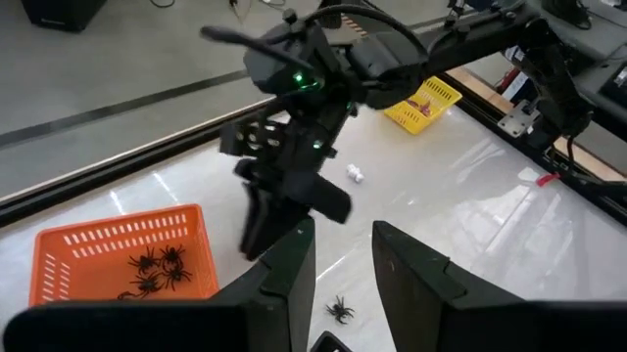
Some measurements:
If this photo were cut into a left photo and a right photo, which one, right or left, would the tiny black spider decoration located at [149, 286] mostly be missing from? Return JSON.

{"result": "right"}

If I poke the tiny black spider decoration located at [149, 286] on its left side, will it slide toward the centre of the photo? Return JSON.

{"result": "yes"}

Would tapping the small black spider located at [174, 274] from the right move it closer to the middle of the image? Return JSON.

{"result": "no"}

